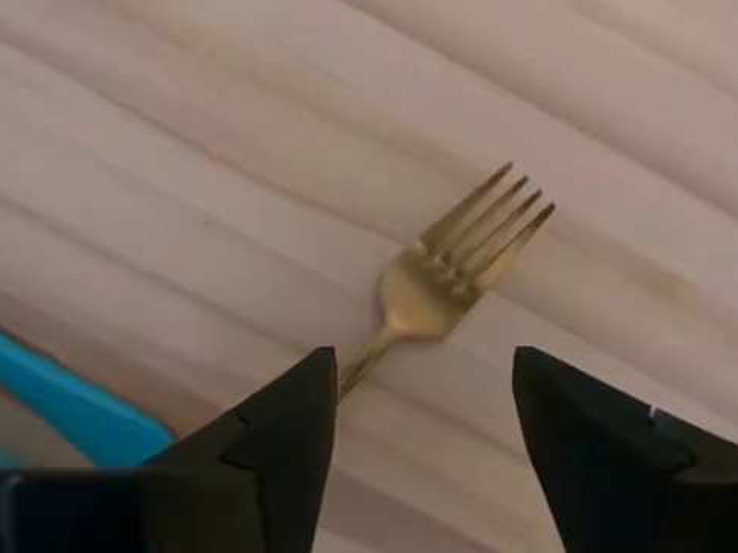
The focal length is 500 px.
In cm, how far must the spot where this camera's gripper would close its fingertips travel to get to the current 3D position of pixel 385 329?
3.4

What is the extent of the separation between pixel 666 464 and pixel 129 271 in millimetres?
137

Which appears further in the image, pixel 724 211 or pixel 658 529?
pixel 724 211

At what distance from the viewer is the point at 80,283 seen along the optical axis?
0.473 ft

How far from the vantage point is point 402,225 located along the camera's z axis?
0.464 feet

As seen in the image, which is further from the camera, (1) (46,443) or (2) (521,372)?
(1) (46,443)

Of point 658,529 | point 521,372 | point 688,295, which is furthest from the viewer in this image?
point 688,295

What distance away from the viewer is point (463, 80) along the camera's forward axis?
0.142 meters

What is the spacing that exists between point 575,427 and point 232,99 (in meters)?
0.123

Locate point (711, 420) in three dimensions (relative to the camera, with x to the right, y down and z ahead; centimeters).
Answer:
(9.8, 4.1, 13.7)

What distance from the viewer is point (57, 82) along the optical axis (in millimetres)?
145

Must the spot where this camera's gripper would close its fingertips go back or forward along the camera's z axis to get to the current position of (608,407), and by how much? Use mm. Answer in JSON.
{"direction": "back", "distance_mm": 34}

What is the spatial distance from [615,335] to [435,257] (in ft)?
0.183

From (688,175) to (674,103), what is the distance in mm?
21

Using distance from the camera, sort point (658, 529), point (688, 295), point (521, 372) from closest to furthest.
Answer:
point (658, 529) < point (521, 372) < point (688, 295)

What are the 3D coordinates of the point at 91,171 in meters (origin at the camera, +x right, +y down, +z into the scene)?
(-0.079, -0.030, 0.145)

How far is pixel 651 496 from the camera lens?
61 millimetres

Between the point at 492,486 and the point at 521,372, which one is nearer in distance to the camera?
the point at 521,372

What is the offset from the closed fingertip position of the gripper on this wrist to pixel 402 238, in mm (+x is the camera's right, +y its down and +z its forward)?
(-5, -30, 33)

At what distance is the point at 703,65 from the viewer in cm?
13.9

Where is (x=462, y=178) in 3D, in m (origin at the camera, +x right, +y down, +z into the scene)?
(0.027, -0.028, 0.141)

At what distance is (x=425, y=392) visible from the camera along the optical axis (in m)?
0.140

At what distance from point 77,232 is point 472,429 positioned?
0.413ft

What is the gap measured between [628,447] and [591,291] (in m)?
0.081

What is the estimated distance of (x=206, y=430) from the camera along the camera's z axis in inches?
2.65

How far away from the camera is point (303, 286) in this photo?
142 mm

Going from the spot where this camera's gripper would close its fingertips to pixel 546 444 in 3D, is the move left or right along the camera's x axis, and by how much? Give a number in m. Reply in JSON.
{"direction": "right", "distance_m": 0.018}
